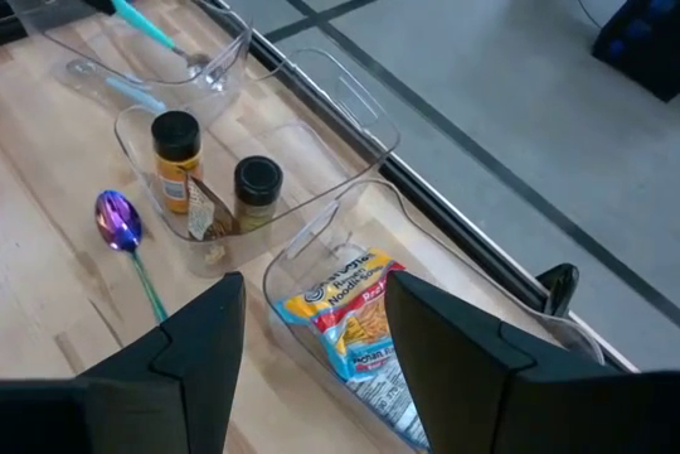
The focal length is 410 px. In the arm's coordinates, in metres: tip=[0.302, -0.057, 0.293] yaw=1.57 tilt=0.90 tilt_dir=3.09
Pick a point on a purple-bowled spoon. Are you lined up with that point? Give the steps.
Purple-bowled spoon: pixel (120, 218)
Where the gripper would land if it went straight down: (275, 417)
Offset right in the image ~ -0.163 m
Offset up in the image ~ 0.180 m
Image right, in the arm's axes = (cos(yaw), sin(yaw)) = (cos(1.57), sin(1.57)) = (0.001, 1.000)
Image up, in the arm's axes = (-sin(yaw), cos(yaw)) = (-1.000, 0.001)
Move = offset right * image right + offset up * image up = -0.163 * (0.001, 1.000) + 0.180 * (-1.000, 0.001) = (-0.180, -0.163) m
New position = tip + move = (0.302, -0.057) + (-0.180, -0.163) = (0.122, -0.220) m
Length of the move = sqrt((-0.180)**2 + (-0.163)**2) = 0.243 m
Lined up (within 0.02 m)? 0.243 >= 0.02, so no
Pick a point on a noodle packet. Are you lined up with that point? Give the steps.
Noodle packet: pixel (357, 317)
Where the gripper would land if it went straight down: (275, 417)
Offset right in the image ~ 0.068 m
Offset up in the image ~ 0.074 m
Image right, in the arm's axes = (cos(yaw), sin(yaw)) = (cos(1.57), sin(1.57)) = (0.001, 1.000)
Image up, in the arm's axes = (-sin(yaw), cos(yaw)) = (-1.000, 0.001)
Move = offset right * image right + offset up * image up = 0.068 * (0.001, 1.000) + 0.074 * (-1.000, 0.001) = (-0.074, 0.068) m
New position = tip + move = (0.302, -0.057) + (-0.074, 0.068) = (0.228, 0.011) m
Length of the move = sqrt((-0.074)**2 + 0.068**2) = 0.100 m
Lined up (within 0.02 m)? 0.100 >= 0.02, so no
